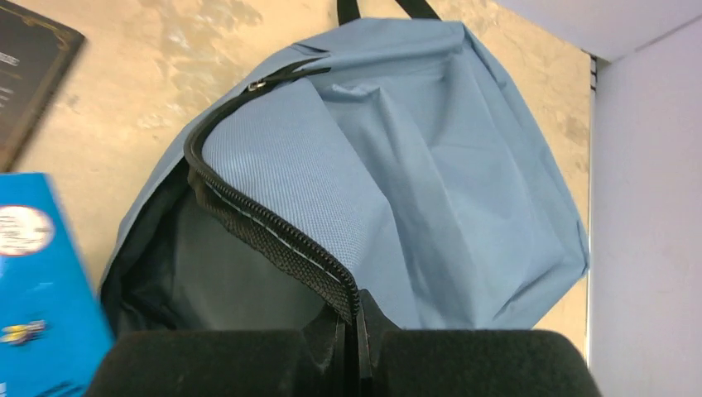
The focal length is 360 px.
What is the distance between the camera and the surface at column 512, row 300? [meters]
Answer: 0.329 m.
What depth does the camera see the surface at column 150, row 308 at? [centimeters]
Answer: 25.3 cm.
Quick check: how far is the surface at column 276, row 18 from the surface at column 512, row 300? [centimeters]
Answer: 37.6 cm.
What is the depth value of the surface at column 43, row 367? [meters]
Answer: 0.144 m.
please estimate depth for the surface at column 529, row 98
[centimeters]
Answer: 51.6 cm.
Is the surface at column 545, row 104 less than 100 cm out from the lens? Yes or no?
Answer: Yes.
